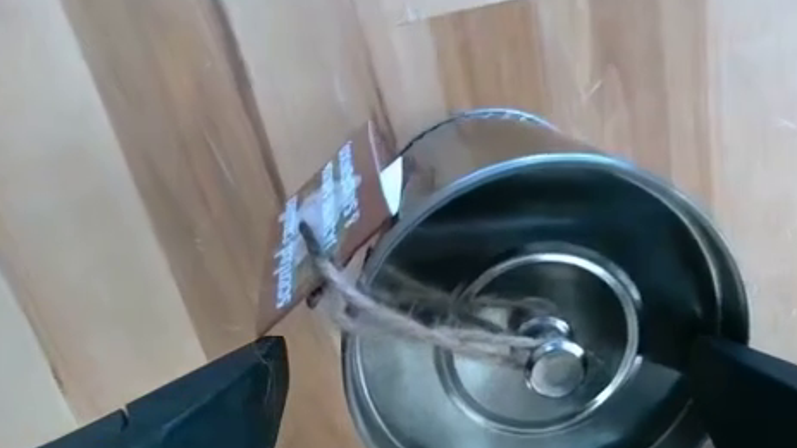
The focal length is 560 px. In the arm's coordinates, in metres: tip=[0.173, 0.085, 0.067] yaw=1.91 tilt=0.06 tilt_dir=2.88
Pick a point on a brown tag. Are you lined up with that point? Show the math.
Brown tag: at (339, 202)
Spot straight below the gripper: (501, 355)
Offset right in the image ~ -0.031 m
Offset up in the image ~ 0.029 m
Image right, in the arm's axes = (cos(yaw), sin(yaw)) = (cos(1.91), sin(1.91)) = (-0.333, 0.943)
Image up, in the arm's axes = (-sin(yaw), cos(yaw)) = (-0.943, -0.333)
Move = offset right * image right + offset up * image up = -0.031 * (-0.333, 0.943) + 0.029 * (-0.943, -0.333) = (-0.017, -0.039) m
Goal = tip + move = (0.173, 0.085) + (-0.017, -0.039) = (0.156, 0.046) m
Distance to move = sqrt((-0.017)**2 + (-0.039)**2) = 0.043 m
Lined up (within 0.02 m)? 0.043 >= 0.02, so no
